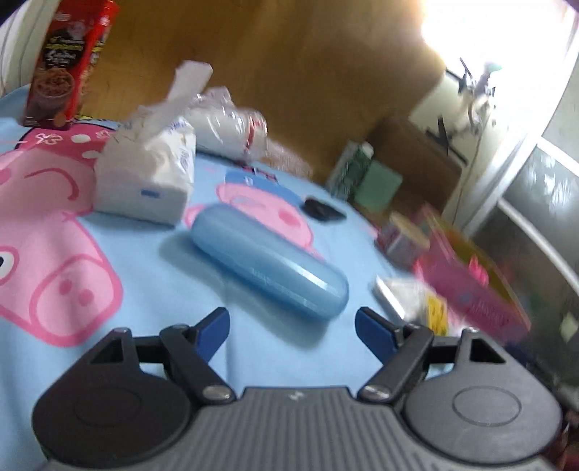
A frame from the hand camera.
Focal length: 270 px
Q1. What is the depth value of the case at (267, 267), in inches? Number only.
A1. 7.8

Q2. The soft white tissue pack at (146, 176) — depth, in inches? Number only.
A2. 6.9

Q3. Measure the point at (353, 121) to the soft white tissue pack at (146, 176), straight line. Answer in inches. Number only.
A3. 18.3

Q4. Range to the point at (346, 98), in inches? Number only.
A4. 18.8

Q5. Which is nearer in depth, the point at (92, 205) or the point at (427, 183)?
A5. point at (92, 205)

Q6. Which is more close to camera, the point at (259, 252) or the point at (353, 121)?
A6. point at (259, 252)

